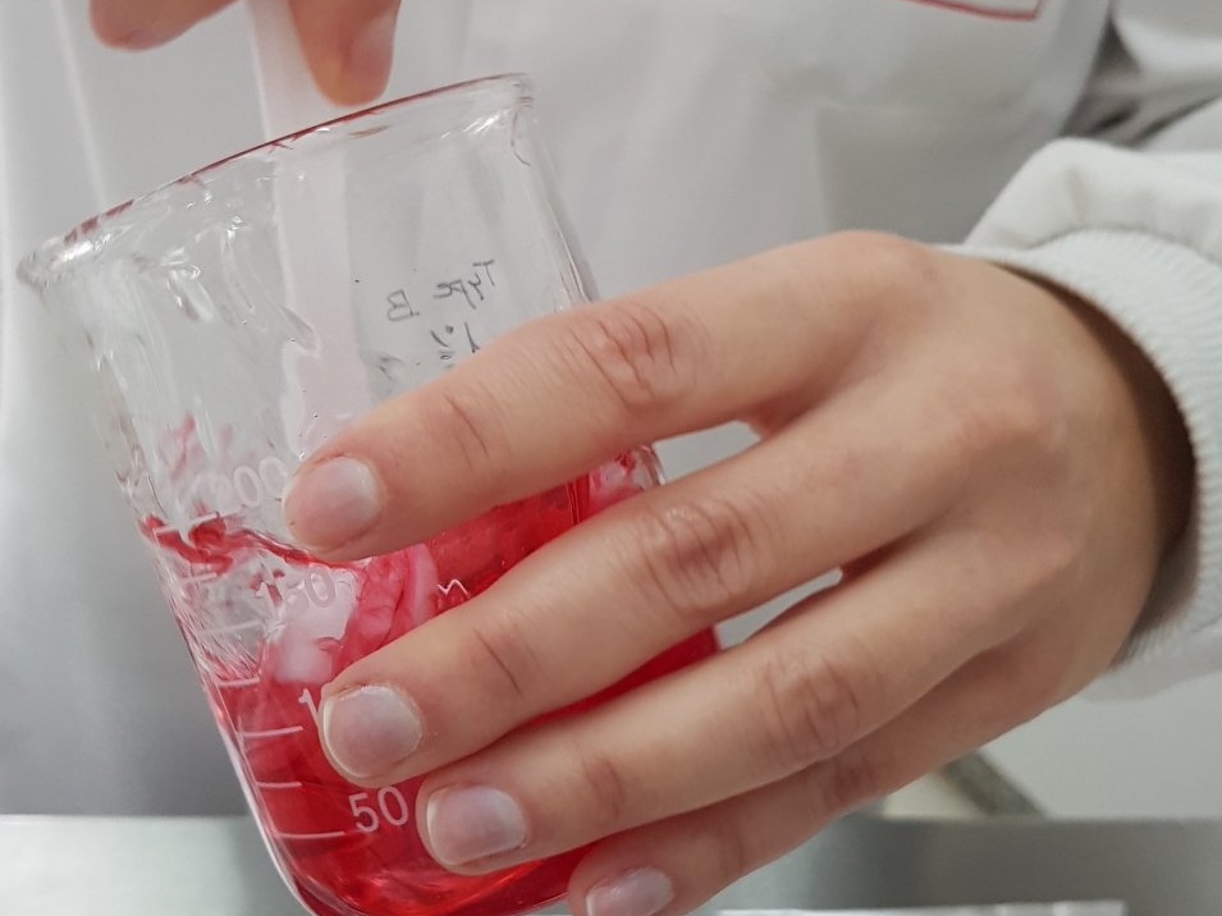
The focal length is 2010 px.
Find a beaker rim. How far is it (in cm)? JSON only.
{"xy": [329, 134], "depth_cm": 25.1}
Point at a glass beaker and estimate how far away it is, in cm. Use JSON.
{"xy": [285, 371], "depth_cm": 26.0}
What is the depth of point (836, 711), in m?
0.264
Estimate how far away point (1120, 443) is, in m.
0.297
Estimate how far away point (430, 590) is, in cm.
26.3
